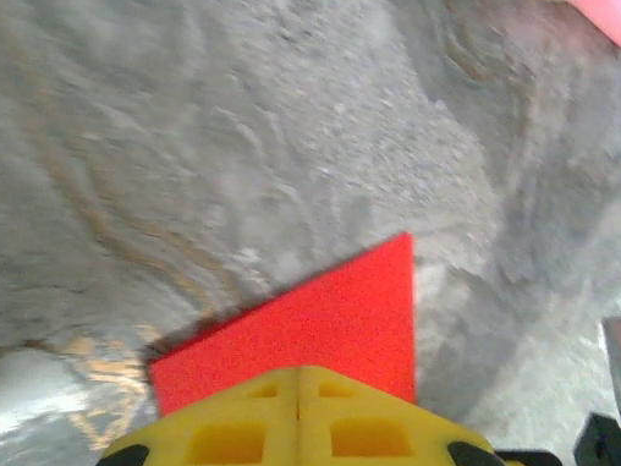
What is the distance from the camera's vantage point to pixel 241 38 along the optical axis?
109 mm

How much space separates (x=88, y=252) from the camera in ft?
0.319

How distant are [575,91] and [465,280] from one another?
11.3cm

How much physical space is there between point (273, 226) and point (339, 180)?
1.03 inches

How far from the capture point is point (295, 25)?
118 millimetres

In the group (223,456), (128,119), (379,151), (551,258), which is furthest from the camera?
(551,258)

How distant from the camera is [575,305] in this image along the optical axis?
0.294m

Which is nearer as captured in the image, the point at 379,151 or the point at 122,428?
the point at 122,428

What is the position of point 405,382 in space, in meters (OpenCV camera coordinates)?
(0.036, 0.057, 0.187)

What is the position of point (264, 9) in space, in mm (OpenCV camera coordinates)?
(-11, -53, 112)

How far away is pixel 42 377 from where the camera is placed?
0.316 ft

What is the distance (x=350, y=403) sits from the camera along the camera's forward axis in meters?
0.076

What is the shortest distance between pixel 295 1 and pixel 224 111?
0.034 meters

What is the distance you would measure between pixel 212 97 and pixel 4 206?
0.048 metres

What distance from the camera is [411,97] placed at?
0.154 metres

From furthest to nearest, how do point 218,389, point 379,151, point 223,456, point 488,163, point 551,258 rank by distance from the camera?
point 551,258 → point 488,163 → point 379,151 → point 218,389 → point 223,456

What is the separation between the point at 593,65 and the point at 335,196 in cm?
18.2

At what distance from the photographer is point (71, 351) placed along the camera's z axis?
0.325 feet

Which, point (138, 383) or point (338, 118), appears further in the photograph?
point (338, 118)

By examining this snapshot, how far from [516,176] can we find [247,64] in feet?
0.477

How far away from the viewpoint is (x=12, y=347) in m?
0.091

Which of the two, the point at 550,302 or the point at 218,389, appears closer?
the point at 218,389

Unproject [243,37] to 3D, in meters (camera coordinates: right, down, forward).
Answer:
(-0.016, -0.046, 0.110)
